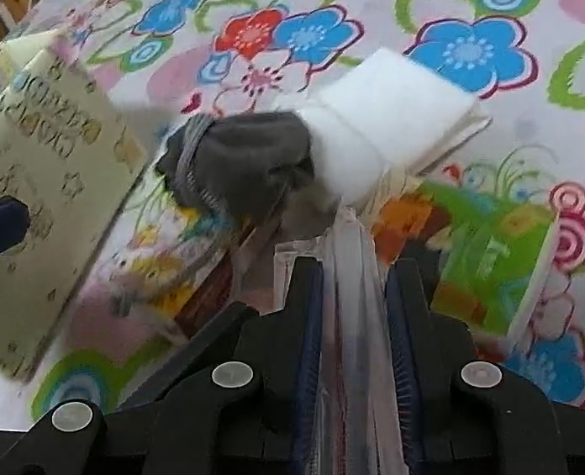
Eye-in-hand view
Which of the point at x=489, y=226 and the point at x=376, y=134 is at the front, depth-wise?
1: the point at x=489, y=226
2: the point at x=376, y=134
1
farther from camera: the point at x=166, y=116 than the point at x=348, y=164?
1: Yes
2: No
1
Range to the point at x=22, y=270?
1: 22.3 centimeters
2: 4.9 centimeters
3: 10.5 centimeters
1
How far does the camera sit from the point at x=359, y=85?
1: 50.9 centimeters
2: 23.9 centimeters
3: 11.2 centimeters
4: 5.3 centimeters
2
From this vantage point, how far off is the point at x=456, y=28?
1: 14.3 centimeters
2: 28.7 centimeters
2
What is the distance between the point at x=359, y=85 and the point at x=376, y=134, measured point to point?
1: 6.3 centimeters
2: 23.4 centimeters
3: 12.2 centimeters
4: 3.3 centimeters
4
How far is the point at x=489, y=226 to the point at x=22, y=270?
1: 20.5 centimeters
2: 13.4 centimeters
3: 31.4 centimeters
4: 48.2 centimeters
1
